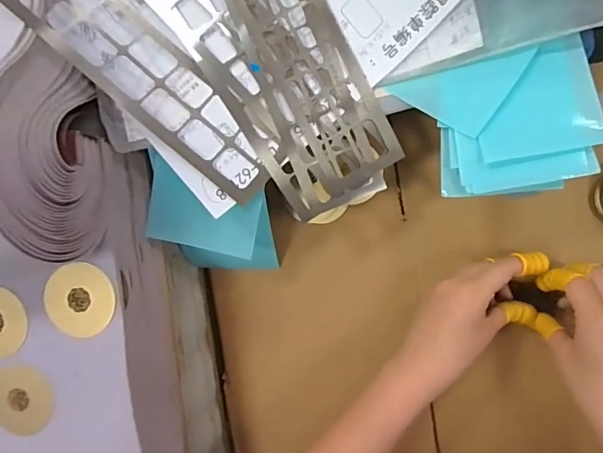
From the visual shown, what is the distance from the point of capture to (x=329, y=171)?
365 millimetres

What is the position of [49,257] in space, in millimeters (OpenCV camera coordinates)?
(-165, 22, 322)

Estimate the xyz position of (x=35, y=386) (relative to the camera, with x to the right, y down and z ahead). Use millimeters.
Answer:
(-214, 132, 393)

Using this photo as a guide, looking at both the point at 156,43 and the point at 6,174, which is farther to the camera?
the point at 156,43

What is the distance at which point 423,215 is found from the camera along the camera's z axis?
0.411 m

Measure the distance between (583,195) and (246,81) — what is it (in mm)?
315

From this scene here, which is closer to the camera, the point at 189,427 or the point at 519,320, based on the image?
the point at 519,320

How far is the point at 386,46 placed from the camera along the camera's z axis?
35.1 cm

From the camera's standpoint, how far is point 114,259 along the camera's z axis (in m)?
0.376

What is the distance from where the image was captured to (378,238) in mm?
423

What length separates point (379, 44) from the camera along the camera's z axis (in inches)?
13.87

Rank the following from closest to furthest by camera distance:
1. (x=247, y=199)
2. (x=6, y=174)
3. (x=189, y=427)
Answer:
(x=6, y=174) < (x=247, y=199) < (x=189, y=427)

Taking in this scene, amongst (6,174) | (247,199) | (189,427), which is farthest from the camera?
(189,427)

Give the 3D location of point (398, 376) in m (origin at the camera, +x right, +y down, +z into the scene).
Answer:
(0.080, 0.123, 0.345)

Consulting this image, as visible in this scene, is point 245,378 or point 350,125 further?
point 245,378

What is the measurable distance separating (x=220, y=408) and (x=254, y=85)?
32.5 cm

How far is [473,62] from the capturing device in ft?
1.083

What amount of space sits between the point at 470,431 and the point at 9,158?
1.421ft

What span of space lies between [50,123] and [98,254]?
9.8 centimetres

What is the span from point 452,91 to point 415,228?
0.136 metres

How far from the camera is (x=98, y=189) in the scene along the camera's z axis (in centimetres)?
36.8

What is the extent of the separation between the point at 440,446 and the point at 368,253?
0.670 ft

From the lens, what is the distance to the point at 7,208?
293mm
